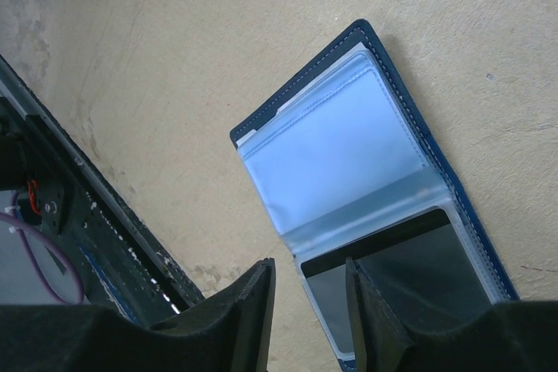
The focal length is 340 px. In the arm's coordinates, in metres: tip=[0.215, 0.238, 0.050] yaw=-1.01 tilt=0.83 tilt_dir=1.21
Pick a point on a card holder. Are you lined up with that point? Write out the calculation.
Card holder: at (358, 185)
Going straight down, the gripper lands at: (342, 234)
Offset right in the image ≈ 0.010 m
Offset up in the image ≈ 0.027 m
Image right, in the arm's axes = (cos(yaw), sin(yaw)) = (cos(-1.01), sin(-1.01)) = (0.532, -0.847)
Image up, in the arm's axes = (-sin(yaw), cos(yaw)) = (0.847, 0.532)
Move = offset right * image right + offset up * image up = 0.010 * (0.532, -0.847) + 0.027 * (0.847, 0.532) = (0.028, 0.006) m
New position = tip + move = (0.215, 0.238) + (0.028, 0.006) = (0.243, 0.244) m
Distance to move = sqrt(0.028^2 + 0.006^2) = 0.029 m
Lined up (within 0.02 m)? 0.029 >= 0.02, so no
